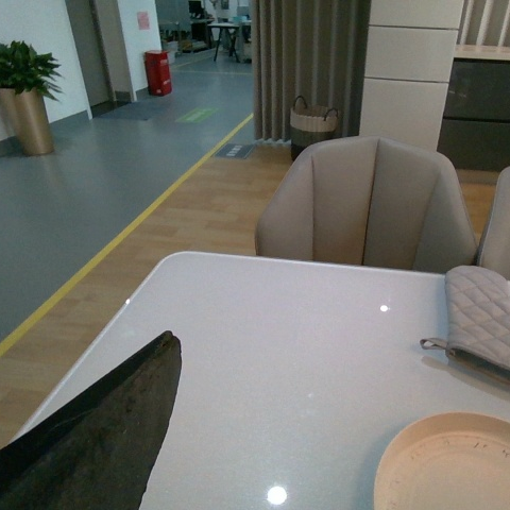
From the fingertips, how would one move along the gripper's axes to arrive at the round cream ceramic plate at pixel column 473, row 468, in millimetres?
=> right: 156 millimeters, down: 332 millimeters and forward: 191 millimeters
